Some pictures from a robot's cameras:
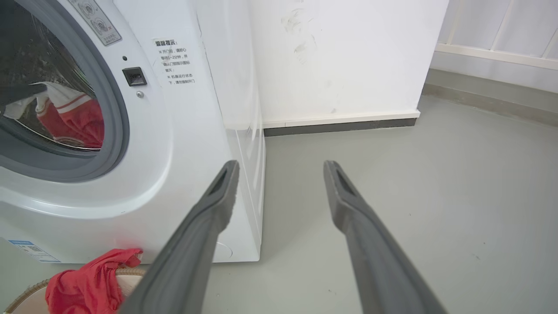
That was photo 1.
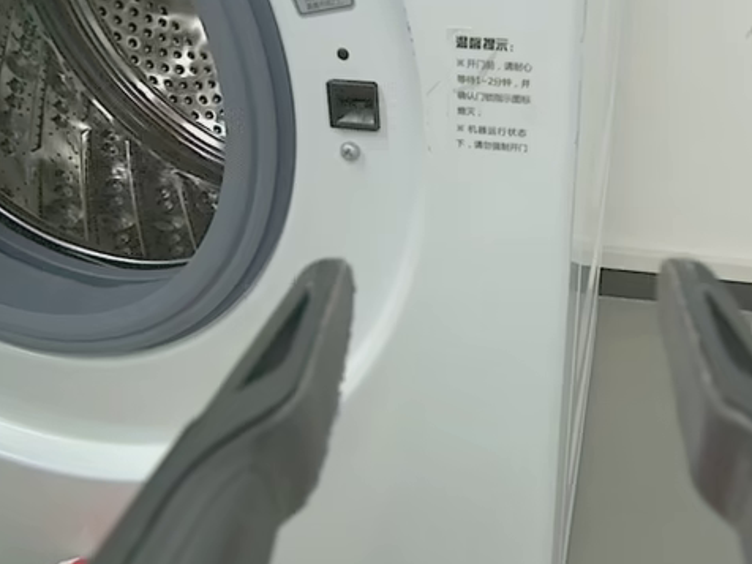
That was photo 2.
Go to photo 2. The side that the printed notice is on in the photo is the right.
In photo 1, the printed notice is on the left.
